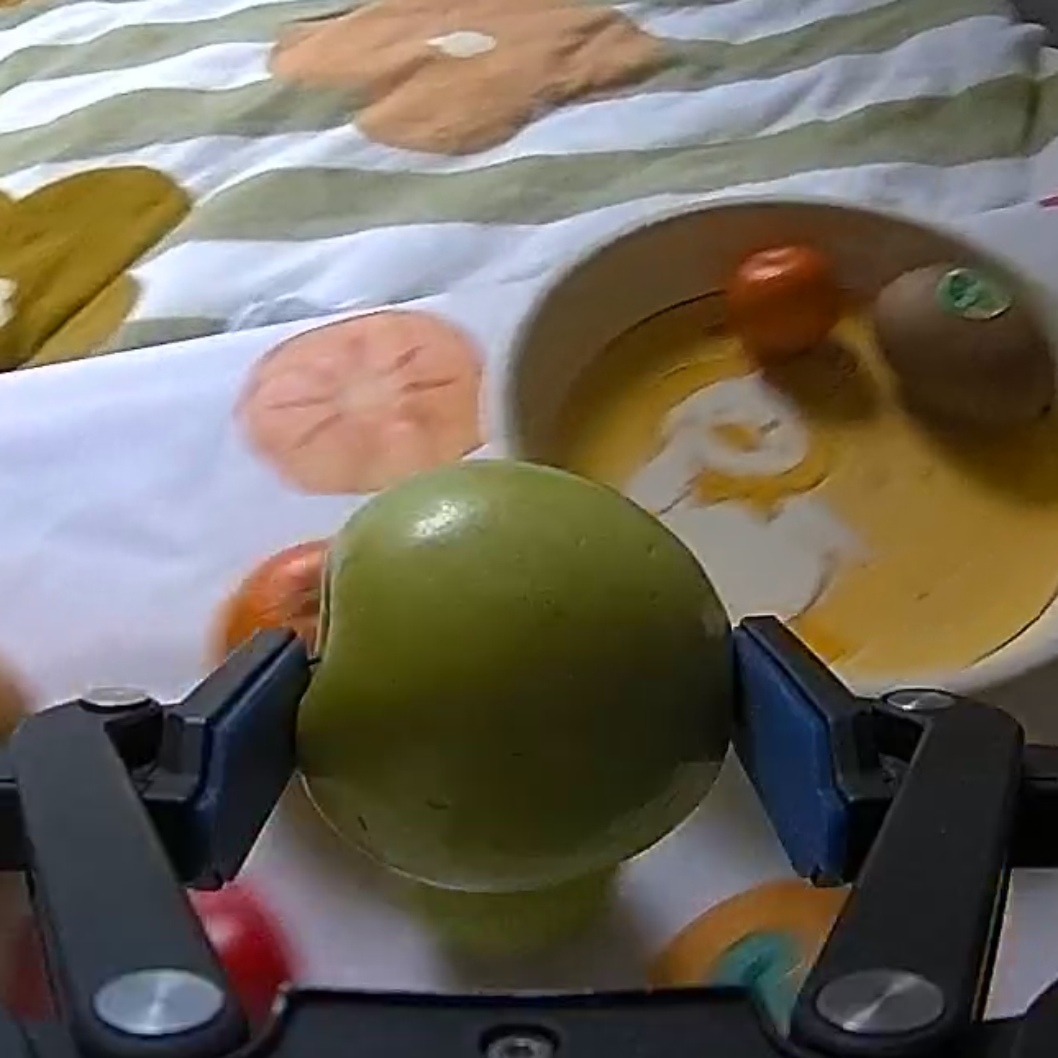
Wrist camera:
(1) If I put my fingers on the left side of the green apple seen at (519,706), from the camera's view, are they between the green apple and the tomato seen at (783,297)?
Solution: no
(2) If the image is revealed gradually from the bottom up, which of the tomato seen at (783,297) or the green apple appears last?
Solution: the tomato
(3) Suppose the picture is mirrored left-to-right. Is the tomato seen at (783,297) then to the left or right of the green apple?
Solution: left
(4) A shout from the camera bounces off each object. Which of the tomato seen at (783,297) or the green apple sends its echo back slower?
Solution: the tomato
